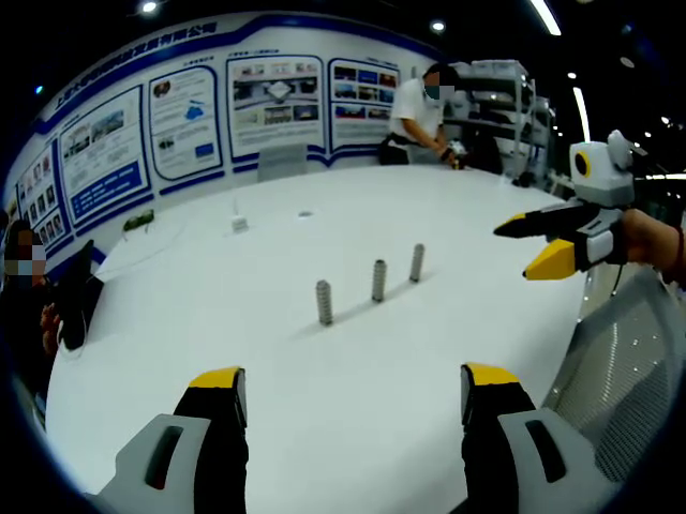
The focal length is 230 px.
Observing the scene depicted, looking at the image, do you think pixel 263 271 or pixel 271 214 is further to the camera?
pixel 271 214

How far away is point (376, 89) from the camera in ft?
6.730

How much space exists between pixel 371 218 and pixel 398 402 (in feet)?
1.403

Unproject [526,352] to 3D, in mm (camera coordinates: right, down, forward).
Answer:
(212, 108, 193)

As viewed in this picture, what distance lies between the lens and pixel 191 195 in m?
1.711

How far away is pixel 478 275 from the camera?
330mm

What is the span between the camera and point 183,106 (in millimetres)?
1235

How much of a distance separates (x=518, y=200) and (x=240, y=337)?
1.091 m

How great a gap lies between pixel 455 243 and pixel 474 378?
1.281 ft

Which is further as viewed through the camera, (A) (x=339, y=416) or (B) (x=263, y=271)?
(B) (x=263, y=271)

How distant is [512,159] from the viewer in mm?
1649

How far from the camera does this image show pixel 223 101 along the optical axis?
1.418m

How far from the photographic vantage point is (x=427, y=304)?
0.281 meters

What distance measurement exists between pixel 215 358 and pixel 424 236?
42.7 cm

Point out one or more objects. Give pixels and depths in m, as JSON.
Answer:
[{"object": "person", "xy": [420, 102], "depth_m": 1.225}]

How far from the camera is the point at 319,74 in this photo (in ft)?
5.576

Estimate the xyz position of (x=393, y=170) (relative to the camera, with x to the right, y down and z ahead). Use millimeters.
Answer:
(242, -496, 1143)

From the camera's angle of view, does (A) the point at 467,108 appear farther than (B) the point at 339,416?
Yes
